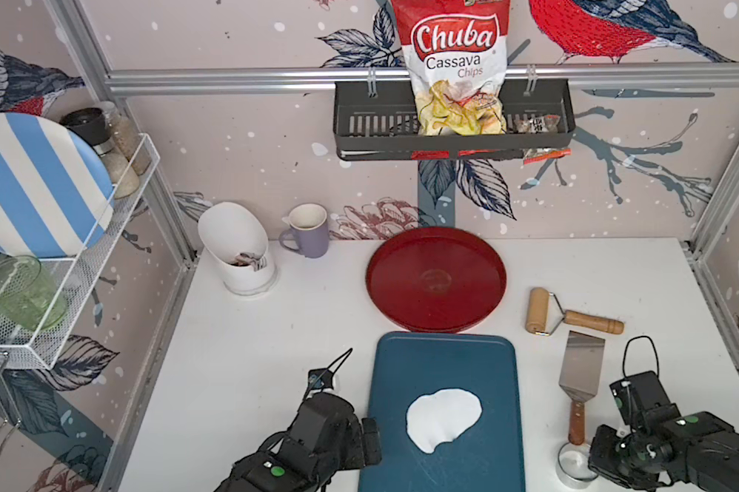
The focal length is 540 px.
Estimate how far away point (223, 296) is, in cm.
115.1
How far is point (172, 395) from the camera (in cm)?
100.6
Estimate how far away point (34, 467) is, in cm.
81.9
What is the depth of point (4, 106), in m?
0.762
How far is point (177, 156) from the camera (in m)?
1.095
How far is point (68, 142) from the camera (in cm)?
78.3
